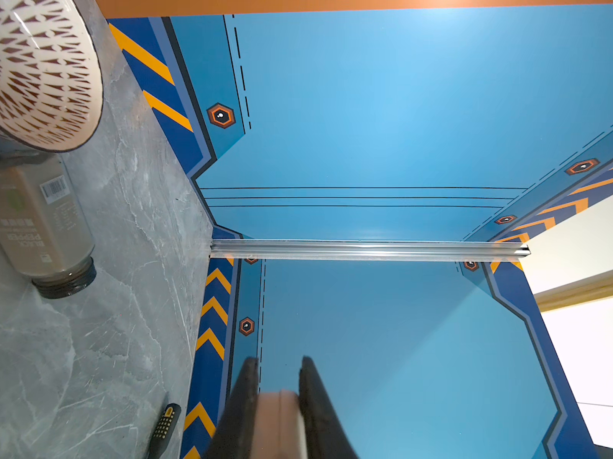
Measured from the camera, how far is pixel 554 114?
447mm

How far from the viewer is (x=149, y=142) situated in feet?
1.228

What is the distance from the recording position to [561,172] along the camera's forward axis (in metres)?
0.575

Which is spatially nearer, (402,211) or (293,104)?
(293,104)

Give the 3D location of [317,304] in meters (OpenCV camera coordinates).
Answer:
(0.028, 0.204, 0.759)

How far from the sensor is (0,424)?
17.4cm

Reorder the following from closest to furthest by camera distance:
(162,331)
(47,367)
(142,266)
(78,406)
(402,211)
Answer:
(47,367)
(78,406)
(142,266)
(162,331)
(402,211)

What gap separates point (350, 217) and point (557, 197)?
0.459 metres

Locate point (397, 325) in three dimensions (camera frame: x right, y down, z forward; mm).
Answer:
(248, 250, 754)

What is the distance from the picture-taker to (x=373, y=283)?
0.800 m

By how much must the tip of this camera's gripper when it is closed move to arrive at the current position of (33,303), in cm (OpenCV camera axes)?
(-22.3, 1.1, 10.2)

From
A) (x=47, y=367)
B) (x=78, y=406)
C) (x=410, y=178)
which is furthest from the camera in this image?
(x=410, y=178)

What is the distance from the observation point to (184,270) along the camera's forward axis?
522 millimetres

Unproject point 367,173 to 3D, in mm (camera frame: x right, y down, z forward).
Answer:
(124, -109, 551)

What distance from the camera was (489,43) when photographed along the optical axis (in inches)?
13.51

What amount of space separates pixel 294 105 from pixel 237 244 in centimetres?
49.1

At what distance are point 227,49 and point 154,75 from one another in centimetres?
11.3

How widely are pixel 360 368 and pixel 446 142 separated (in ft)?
1.776

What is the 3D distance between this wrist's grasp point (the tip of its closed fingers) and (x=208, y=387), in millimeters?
688

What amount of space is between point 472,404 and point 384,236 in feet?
1.433

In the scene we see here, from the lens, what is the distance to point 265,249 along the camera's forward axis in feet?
2.615

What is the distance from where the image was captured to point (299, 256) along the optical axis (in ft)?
2.642

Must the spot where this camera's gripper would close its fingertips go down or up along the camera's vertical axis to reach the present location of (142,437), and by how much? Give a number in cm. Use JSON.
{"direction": "down", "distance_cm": 24.5}

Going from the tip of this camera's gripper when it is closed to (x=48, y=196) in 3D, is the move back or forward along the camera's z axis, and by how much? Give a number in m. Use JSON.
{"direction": "forward", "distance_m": 0.072}

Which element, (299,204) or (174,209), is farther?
(299,204)

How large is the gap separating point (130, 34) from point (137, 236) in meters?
0.245

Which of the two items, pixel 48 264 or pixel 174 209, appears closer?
pixel 48 264
